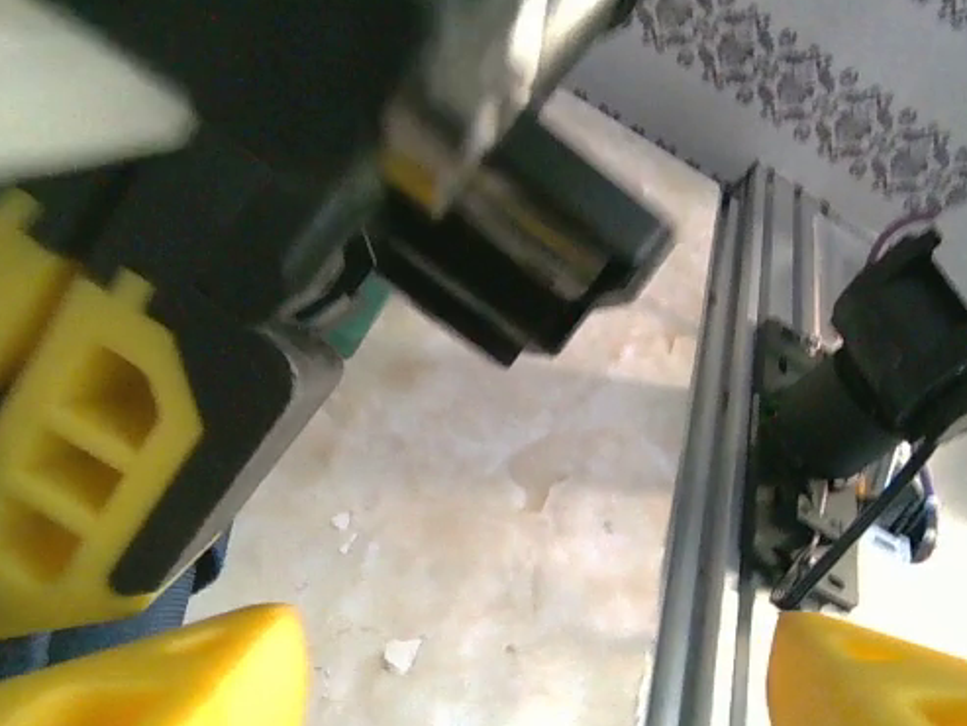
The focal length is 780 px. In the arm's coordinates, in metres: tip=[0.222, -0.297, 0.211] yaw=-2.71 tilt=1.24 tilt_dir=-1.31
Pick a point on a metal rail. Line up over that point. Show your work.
Metal rail: at (709, 518)
Where the gripper would land: below the picture
Offset right in the picture ≈ 0.197 m
Offset up in the picture ≈ 0.180 m
Picture right, in the arm's axes = (cos(yaw), sin(yaw)) = (cos(-2.71), sin(-2.71)) = (-0.908, -0.418)
Picture up, in the arm's axes = (-sin(yaw), cos(yaw)) = (0.418, -0.908)
Move = offset right × picture right + offset up × picture up = 0.197 × (-0.908, -0.418) + 0.180 × (0.418, -0.908) = (-0.104, -0.246) m
New position = tip + move = (0.222, -0.297) + (-0.104, -0.246) = (0.118, -0.543) m
Length of the move = √((-0.104)² + (-0.246)²) = 0.267 m
Already lined up (within 0.02 m)? 0.267 ≥ 0.02, so no
